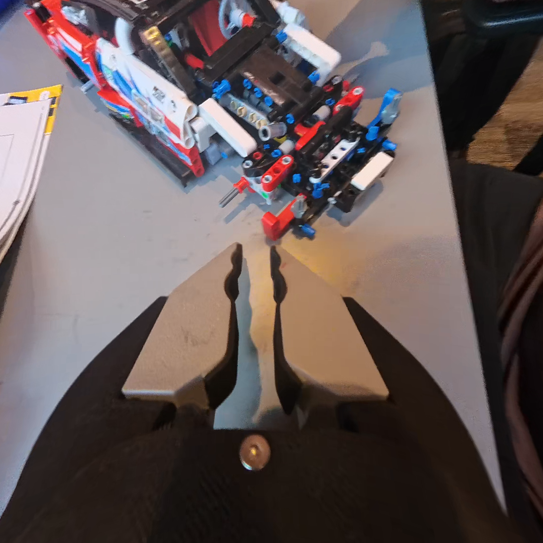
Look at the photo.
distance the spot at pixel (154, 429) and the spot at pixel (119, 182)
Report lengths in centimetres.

Around 18.9 cm.

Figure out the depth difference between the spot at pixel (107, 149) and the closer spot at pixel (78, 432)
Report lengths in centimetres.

Around 14.4 cm.

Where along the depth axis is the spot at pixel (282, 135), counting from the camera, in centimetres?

Around 15.2 cm.

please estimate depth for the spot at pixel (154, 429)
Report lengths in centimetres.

Around 5.6 cm.

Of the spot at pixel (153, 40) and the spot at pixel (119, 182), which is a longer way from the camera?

The spot at pixel (119, 182).

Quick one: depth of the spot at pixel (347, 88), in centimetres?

Around 18.0 cm.

